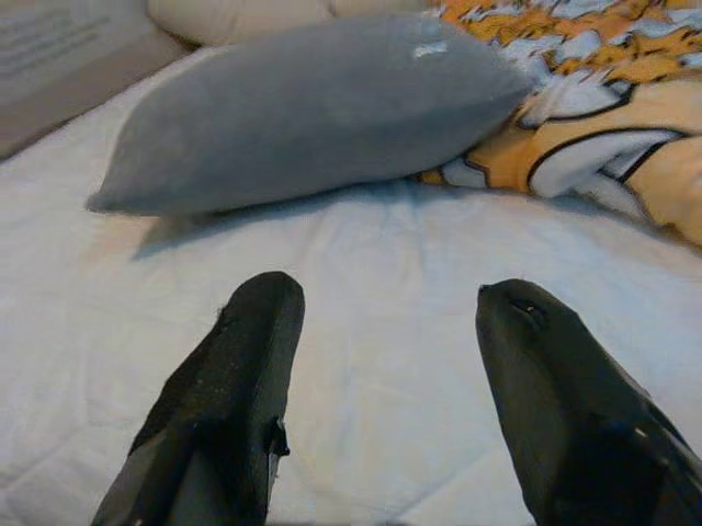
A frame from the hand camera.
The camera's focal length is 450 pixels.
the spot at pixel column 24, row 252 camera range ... 50 centimeters
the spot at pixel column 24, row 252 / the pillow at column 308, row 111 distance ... 37 centimeters
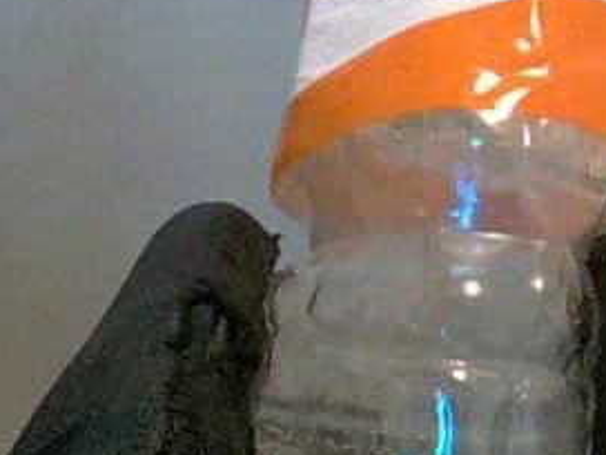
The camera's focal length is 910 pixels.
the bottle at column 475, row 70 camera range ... 7 centimeters
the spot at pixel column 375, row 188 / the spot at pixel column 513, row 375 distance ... 2 centimeters
